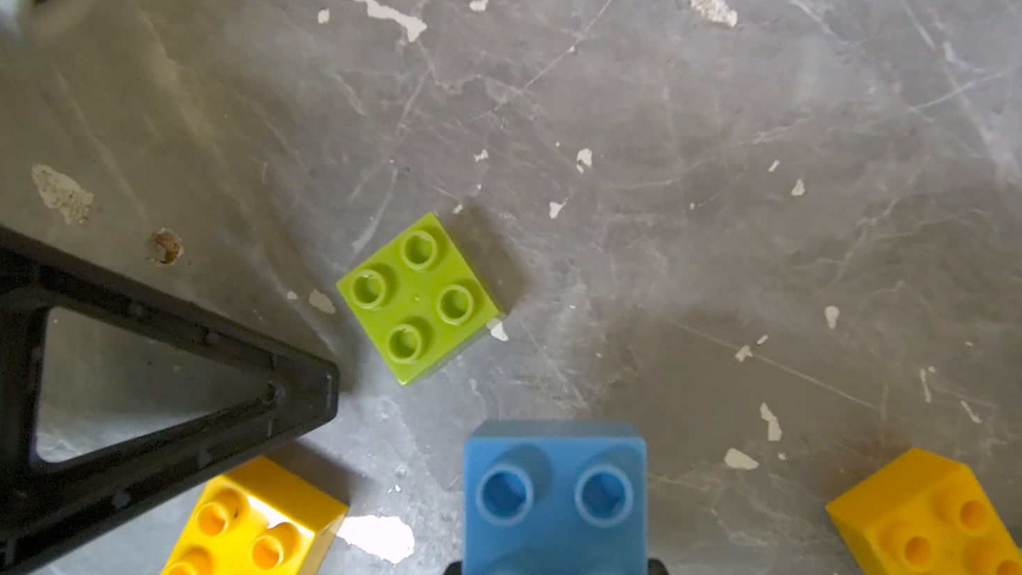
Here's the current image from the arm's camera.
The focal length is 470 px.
[request] What distance is the square lime-green brick at x=416, y=296 from the camera at? Use a full sentence.
[reply] The estimated depth of the square lime-green brick at x=416, y=296 from the camera is 123 mm.
[request] need width of the square lime-green brick at x=416, y=296
Use a full sentence.
[reply] The square lime-green brick at x=416, y=296 measures 32 mm across.
[request] Which sits further from the lens, the yellow brick at x=917, y=518 or the blue brick at x=556, y=477? Use a full sentence.
[reply] Between the blue brick at x=556, y=477 and the yellow brick at x=917, y=518, the one lying at greater depth is the yellow brick.
